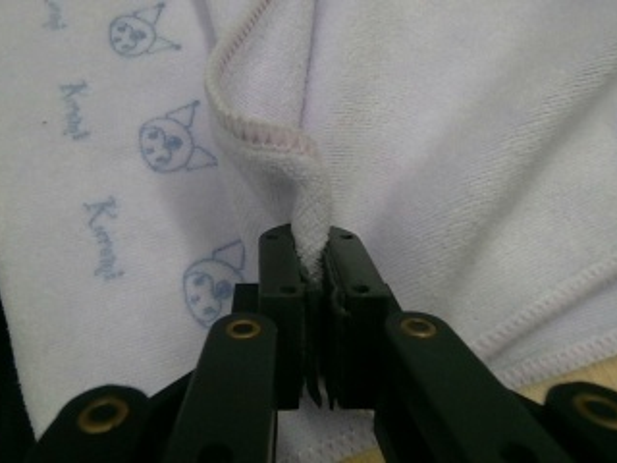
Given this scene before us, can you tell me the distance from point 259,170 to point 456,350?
0.06 metres

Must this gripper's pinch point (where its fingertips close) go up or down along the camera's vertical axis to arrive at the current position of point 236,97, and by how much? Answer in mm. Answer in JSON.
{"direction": "up", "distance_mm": 48}

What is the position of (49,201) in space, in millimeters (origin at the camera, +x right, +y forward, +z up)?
(-85, 130, 10)

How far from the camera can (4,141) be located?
0.14 metres

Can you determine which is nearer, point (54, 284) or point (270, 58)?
point (54, 284)

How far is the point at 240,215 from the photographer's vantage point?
11.7 centimetres

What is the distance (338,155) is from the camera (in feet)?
0.42

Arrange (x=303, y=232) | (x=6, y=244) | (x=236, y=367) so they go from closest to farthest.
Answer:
(x=236, y=367) → (x=303, y=232) → (x=6, y=244)

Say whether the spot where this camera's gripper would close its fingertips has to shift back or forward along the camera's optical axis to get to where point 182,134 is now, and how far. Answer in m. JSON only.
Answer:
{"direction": "forward", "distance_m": 0.030}

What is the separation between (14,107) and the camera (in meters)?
0.15

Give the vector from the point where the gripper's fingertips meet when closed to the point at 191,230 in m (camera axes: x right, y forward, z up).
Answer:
(-0.034, 0.012, 0.007)

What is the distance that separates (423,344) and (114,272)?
0.09 m

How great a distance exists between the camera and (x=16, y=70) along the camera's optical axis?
15.6 centimetres

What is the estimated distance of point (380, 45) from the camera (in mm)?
154

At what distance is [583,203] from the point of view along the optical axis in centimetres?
13.1

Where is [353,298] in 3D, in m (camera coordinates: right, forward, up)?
(0.008, 0.072, -0.011)

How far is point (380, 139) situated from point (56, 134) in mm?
116

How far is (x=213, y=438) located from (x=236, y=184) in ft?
0.25

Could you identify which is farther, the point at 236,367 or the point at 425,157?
the point at 425,157

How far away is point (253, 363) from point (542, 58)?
0.15m

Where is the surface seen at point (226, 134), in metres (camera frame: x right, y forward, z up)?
(-0.020, 0.101, 0.024)

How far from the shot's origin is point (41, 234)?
4.80 inches

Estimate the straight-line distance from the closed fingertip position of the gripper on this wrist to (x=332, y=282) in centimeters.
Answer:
3.5

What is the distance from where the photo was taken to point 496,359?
109 millimetres

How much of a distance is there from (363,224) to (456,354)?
61 millimetres

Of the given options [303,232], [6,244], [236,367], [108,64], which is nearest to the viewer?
[236,367]

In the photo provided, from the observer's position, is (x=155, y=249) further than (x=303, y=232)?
Yes
